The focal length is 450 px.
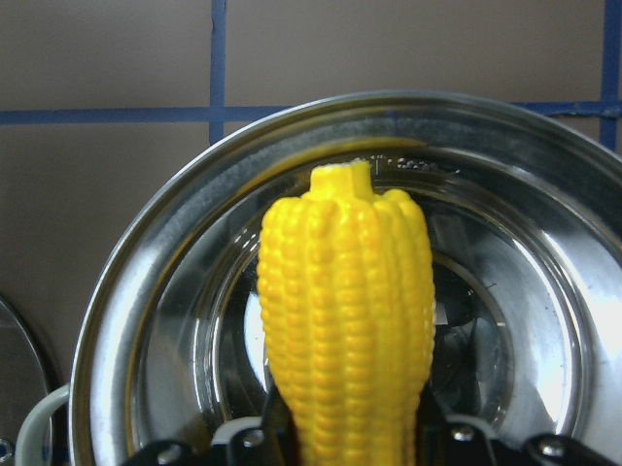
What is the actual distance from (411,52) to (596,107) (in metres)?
0.114

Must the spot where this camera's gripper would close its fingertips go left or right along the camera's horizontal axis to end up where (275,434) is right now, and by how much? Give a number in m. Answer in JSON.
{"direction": "left", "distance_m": 0.022}

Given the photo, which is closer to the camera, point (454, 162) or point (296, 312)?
point (296, 312)

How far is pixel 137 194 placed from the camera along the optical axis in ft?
0.999

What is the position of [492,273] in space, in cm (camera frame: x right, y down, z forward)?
(9.1, 1.9, 22.7)

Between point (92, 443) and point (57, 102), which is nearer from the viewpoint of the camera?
point (92, 443)

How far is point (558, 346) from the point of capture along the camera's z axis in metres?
0.210

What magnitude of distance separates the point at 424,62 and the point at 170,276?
0.665 ft

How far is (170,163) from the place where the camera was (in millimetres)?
301

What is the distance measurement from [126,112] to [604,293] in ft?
0.962

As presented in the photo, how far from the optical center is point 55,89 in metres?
0.311

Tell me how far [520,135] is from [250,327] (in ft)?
0.524

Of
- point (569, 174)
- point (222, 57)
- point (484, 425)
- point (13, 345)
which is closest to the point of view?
point (484, 425)

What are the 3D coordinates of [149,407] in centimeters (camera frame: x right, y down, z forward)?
(-6.7, 7.1, 18.6)

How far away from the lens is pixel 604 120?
267 mm

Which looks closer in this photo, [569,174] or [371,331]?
[371,331]

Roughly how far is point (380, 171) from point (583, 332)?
0.115 meters

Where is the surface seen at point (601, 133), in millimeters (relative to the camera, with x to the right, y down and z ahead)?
(172, -60, 268)

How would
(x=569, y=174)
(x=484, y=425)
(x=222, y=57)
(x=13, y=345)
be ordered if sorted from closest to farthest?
(x=484, y=425) < (x=569, y=174) < (x=222, y=57) < (x=13, y=345)

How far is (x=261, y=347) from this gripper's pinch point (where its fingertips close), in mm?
94

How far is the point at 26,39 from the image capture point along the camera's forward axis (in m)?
0.313

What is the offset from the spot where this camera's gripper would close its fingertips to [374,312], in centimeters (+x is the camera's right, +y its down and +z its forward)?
(0.5, -3.6, -3.4)

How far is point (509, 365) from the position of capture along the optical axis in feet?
0.756

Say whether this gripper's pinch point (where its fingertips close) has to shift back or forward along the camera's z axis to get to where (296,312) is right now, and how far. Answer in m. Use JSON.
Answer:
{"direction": "back", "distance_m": 0.031}

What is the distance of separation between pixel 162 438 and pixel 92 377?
45 mm

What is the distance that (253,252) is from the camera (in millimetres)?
221

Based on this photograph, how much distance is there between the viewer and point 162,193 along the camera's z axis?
16.8 centimetres
